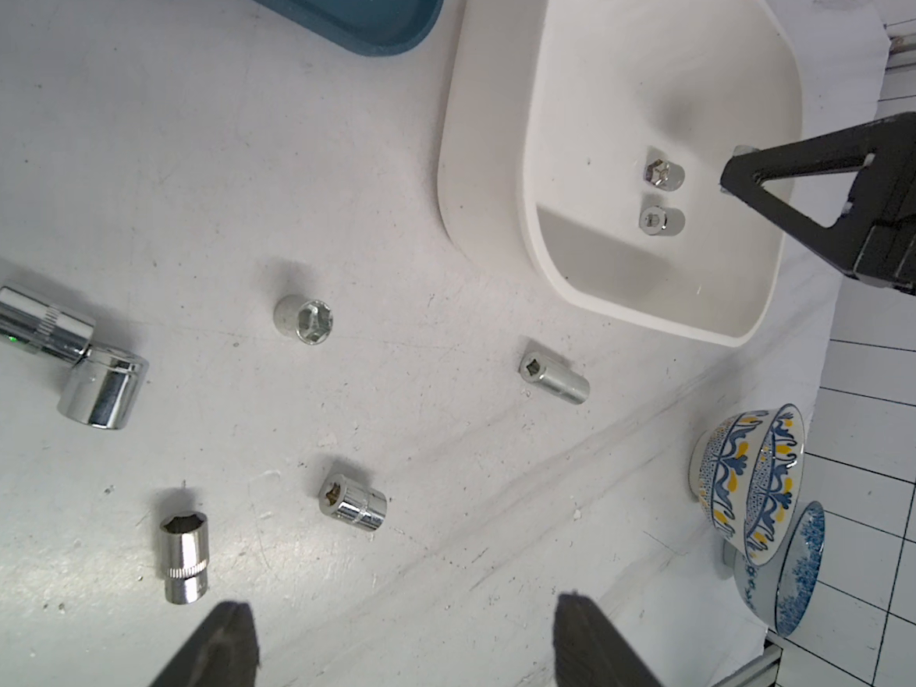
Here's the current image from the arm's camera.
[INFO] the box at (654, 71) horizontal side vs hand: right
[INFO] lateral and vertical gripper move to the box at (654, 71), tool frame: right: 6.4 in, then up: 2.7 in
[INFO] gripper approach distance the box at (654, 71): 11.1 in
